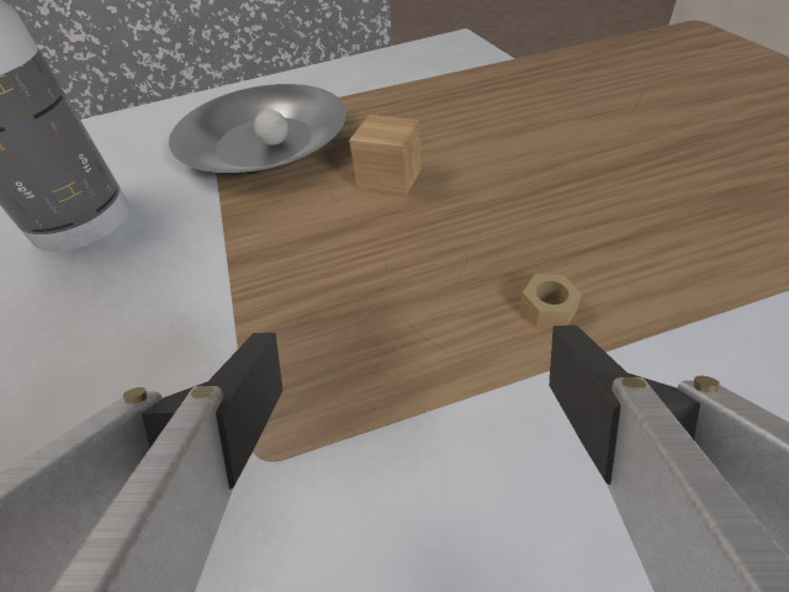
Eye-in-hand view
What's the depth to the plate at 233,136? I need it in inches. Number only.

15.8

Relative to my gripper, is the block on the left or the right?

left

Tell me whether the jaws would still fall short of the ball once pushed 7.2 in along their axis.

yep

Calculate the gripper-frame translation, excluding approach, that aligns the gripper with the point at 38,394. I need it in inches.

left by 7.4, down by 2.4

